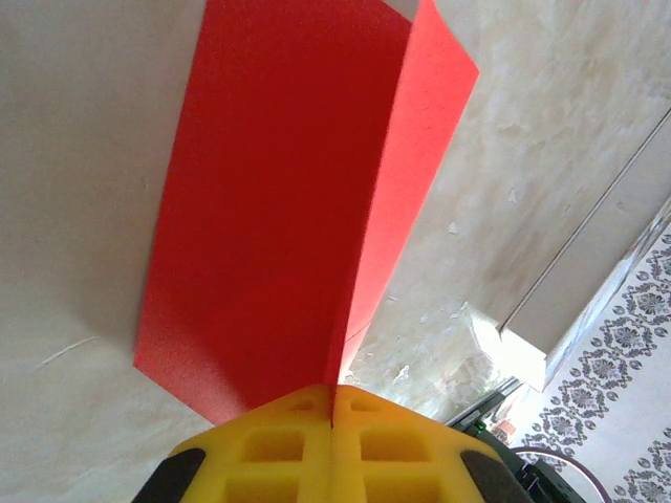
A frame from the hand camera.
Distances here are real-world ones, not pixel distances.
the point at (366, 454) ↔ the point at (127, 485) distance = 9.1cm
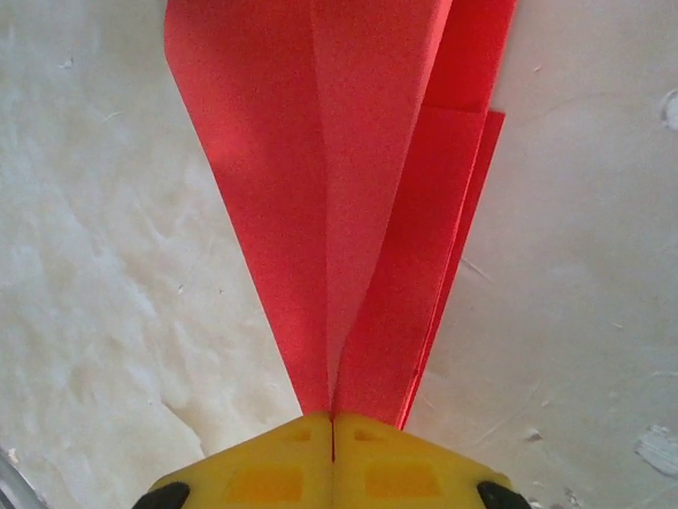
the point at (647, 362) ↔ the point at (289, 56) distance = 9.9cm
